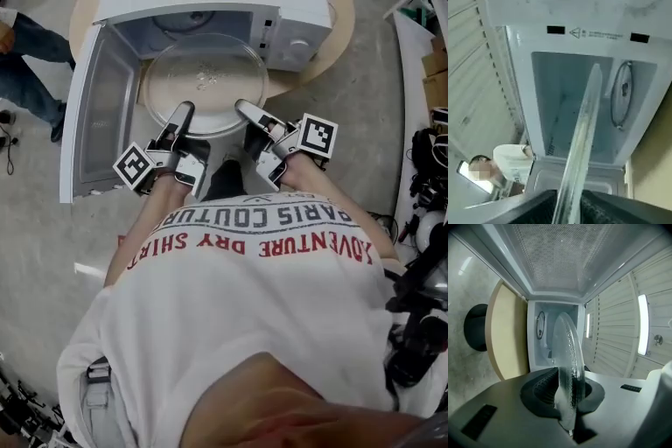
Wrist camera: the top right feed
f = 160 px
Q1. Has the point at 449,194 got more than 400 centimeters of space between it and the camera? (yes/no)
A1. No.

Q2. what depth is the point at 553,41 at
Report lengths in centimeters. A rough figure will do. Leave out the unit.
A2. 21

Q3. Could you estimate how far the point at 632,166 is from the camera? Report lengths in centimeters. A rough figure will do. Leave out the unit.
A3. 39

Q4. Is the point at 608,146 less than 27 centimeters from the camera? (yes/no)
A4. No.

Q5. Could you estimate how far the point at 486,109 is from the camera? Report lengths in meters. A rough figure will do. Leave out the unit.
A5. 3.70

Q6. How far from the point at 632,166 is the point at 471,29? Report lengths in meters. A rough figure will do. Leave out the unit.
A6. 3.41

